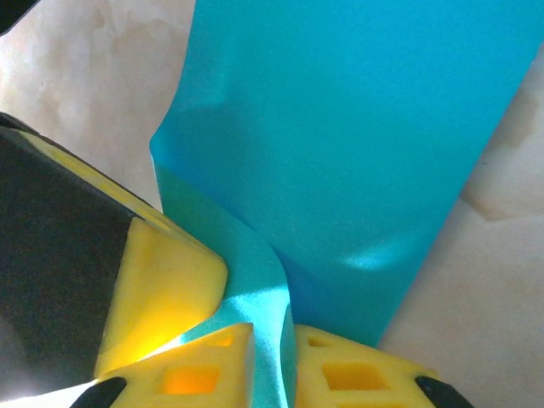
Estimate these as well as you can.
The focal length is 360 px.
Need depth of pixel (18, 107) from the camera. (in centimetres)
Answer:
19.9
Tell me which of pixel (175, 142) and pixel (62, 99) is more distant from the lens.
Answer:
pixel (62, 99)
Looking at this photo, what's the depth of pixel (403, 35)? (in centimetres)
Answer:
8.0
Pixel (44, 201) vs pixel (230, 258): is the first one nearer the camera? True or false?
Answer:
true
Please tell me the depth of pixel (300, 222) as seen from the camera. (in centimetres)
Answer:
9.3
